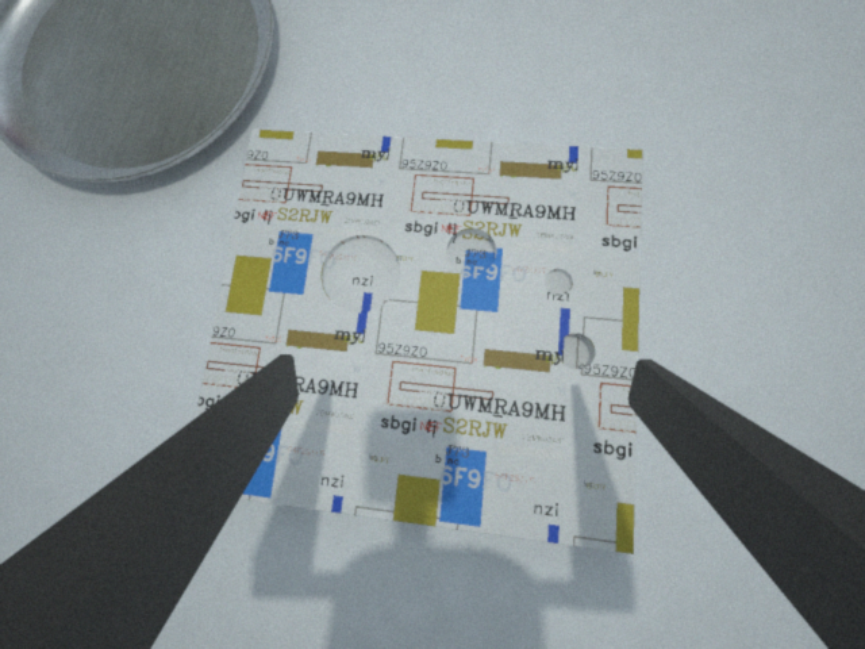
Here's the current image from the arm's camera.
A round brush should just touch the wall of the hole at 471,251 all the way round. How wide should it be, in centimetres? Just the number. 2.5
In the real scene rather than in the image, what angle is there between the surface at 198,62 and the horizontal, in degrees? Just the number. 0
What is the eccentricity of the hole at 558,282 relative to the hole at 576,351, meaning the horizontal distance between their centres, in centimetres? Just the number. 3.4
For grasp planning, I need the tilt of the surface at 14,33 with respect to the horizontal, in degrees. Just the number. 32
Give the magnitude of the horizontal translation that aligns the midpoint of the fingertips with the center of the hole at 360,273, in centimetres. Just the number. 7.3
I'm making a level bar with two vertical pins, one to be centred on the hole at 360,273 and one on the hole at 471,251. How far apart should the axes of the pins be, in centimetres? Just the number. 5.7
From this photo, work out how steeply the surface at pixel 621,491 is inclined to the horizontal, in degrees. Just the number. 0
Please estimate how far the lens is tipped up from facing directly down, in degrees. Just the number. 10
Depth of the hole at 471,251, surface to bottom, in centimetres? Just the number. 0.7
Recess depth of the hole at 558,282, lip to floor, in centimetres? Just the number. 0.4
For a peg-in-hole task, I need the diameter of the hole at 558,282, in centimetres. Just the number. 1.3
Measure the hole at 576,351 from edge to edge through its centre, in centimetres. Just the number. 1.7
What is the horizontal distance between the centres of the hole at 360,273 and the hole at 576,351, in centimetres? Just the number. 11.2
